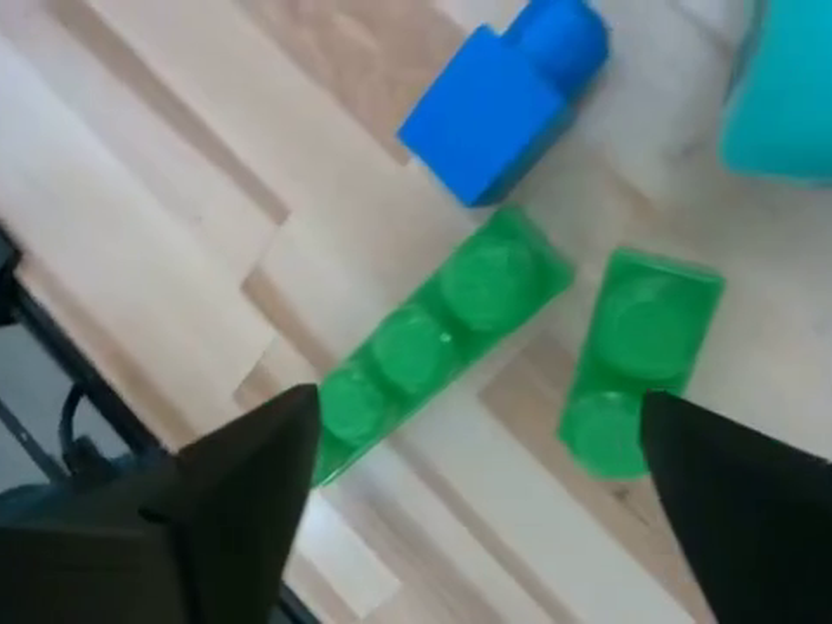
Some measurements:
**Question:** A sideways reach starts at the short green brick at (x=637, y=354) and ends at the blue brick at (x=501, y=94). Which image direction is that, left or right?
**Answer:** left

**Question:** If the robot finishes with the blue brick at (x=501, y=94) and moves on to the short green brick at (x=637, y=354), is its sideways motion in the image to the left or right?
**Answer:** right

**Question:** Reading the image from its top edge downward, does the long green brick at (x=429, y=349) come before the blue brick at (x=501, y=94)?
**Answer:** no

